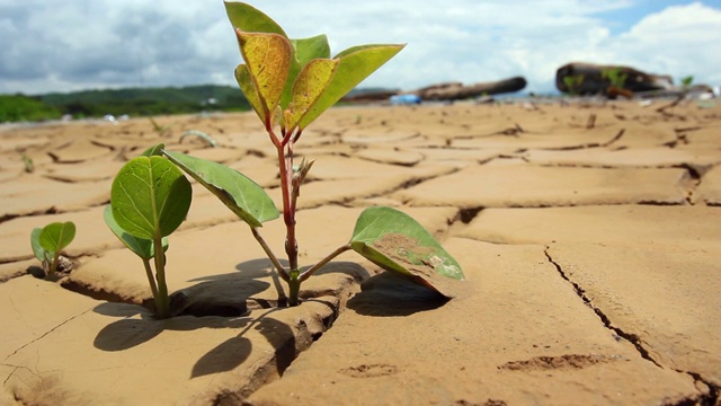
From the viewpoint of this shot, is the small sprout at (150,215) under 30 inches away?
Answer: Yep.
Need depth of the plant stem at (286,205) from the camera. No need to be exact.
Answer: 13 inches.
Quick check: how far is the yellow leaf at (266,65) from the green leaf at (229,188)? No need to be exact.
Answer: 2 inches.
What depth does the camera see the green leaf at (229,188) at? No need to be exact.
Answer: 13 inches.
Could you tell me how far apart the plant stem at (286,205) and the small sprout at (150,215) really are? No need to be exact.
Answer: 2 inches.
How far away does the yellow leaf at (266,65) sit from the point where this was shot? No need to be exact.
Answer: 11 inches.
Report the depth value at the point at (437,338). No need to be exact.
Answer: 12 inches.
